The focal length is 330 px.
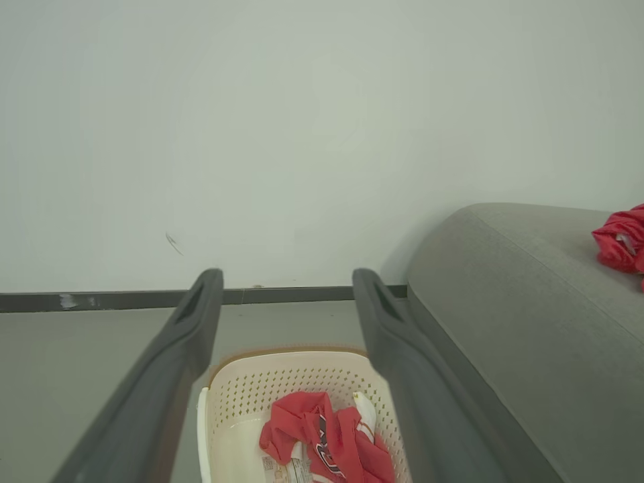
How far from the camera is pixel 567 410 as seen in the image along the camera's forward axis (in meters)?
0.481

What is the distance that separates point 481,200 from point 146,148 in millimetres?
706

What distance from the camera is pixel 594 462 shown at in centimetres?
44.9

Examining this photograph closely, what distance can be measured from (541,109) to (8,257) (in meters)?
1.049

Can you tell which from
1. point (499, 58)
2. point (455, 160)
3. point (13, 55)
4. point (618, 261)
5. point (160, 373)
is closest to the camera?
point (160, 373)

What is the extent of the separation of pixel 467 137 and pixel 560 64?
21.2 centimetres

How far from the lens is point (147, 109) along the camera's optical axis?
1.519 feet

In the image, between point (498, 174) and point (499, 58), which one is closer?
point (499, 58)

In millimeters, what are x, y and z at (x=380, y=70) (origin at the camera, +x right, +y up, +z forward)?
(95, 279, 540)

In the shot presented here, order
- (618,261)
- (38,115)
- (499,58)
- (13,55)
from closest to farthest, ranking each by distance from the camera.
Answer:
(13,55) → (38,115) → (618,261) → (499,58)

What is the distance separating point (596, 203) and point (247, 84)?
978 millimetres

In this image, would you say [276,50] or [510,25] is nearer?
[276,50]

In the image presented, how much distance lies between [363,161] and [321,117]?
12.4 cm

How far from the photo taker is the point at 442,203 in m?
0.761

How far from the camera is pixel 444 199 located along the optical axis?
0.756 metres

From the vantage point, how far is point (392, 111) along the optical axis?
59.0 centimetres

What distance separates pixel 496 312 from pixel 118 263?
68.6cm

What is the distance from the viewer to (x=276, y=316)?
2.456ft

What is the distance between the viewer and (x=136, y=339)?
0.606m

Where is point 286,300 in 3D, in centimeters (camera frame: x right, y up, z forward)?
(-8.6, -14.3, 79.3)

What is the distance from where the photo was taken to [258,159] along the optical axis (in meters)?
0.567

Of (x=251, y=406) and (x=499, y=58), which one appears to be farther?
(x=499, y=58)

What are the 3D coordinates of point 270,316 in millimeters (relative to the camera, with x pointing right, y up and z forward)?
(-119, -170, 747)
